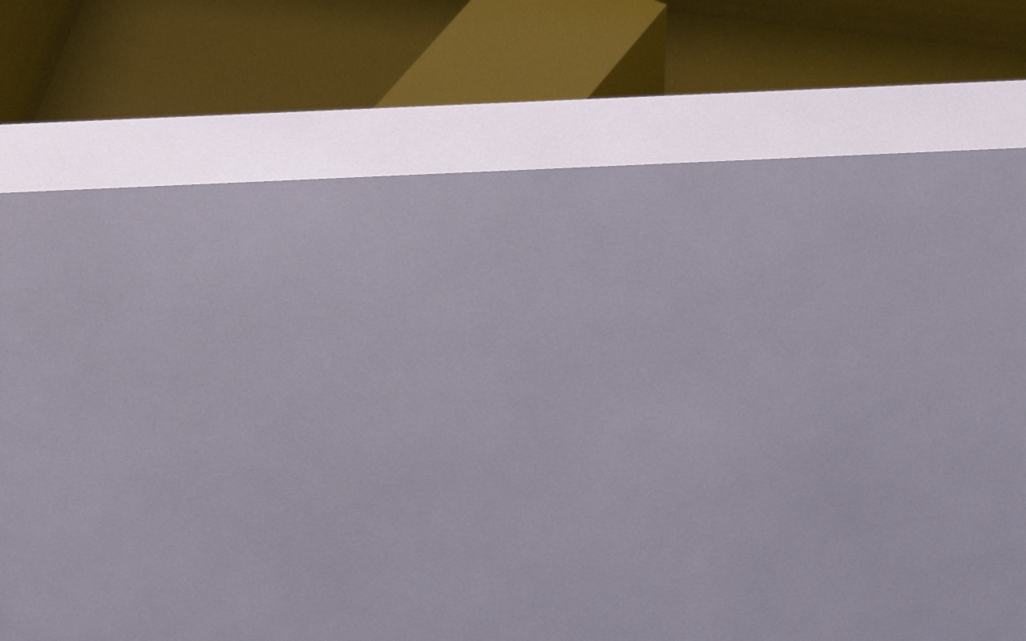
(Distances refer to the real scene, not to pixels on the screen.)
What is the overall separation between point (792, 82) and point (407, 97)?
172mm

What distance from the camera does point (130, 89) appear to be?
5.737ft

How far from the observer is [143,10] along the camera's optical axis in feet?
5.850

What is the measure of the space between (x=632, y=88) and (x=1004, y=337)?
76.8cm

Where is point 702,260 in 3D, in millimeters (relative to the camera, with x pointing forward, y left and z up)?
(908, -37, 12)

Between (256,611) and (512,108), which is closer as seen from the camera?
(512,108)

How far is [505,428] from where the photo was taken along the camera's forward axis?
3.064 feet

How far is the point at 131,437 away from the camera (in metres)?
0.929

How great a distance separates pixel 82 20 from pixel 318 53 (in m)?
0.092

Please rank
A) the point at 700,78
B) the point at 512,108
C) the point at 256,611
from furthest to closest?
the point at 700,78 → the point at 256,611 → the point at 512,108

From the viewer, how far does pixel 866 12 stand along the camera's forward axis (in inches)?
69.49

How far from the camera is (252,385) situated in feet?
3.024

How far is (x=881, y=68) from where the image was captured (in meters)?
1.757

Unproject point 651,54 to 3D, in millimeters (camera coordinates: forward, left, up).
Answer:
(1693, -50, 96)

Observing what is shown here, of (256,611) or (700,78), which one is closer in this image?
(256,611)

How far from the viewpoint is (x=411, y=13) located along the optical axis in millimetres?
1782

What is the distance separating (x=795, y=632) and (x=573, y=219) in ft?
0.412

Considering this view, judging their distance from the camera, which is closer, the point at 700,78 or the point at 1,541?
the point at 1,541

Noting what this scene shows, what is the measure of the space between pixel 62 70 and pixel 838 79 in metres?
0.289

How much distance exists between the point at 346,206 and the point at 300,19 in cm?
89.3

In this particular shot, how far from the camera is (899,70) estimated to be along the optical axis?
5.762ft

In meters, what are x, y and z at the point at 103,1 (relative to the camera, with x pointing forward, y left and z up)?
(1.788, 0.156, 0.121)

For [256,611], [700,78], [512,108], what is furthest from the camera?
[700,78]
